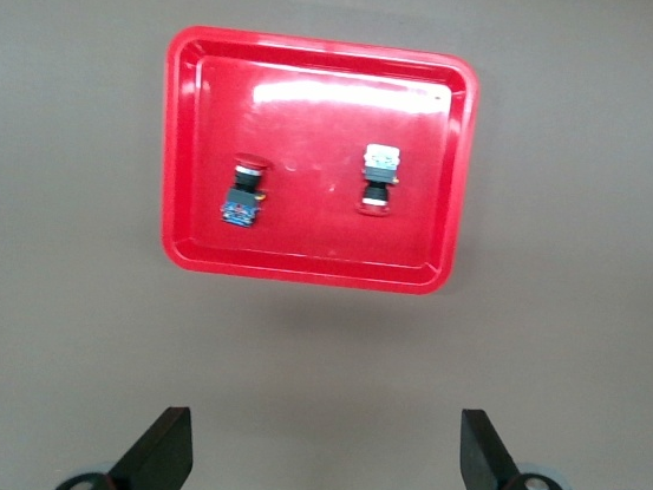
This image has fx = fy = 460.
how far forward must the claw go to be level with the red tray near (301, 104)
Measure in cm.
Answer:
36.6 centimetres.
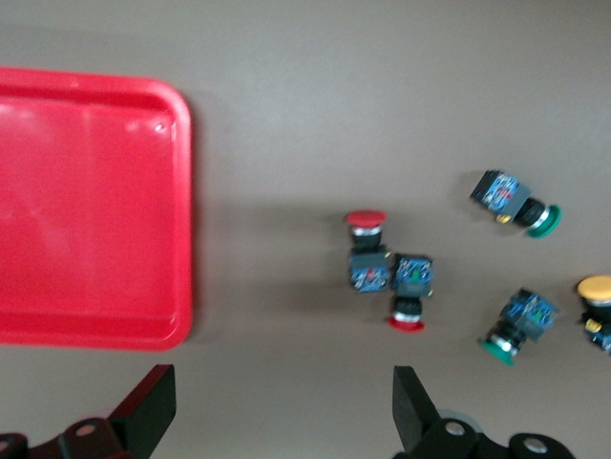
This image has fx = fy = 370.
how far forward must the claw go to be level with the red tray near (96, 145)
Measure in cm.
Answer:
20.8 centimetres.
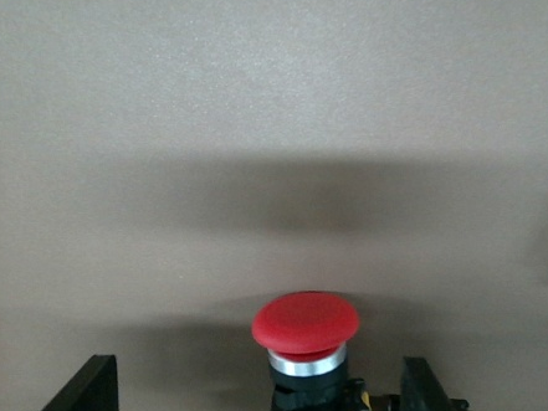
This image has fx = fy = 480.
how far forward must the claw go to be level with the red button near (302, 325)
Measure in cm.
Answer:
0.6 centimetres.
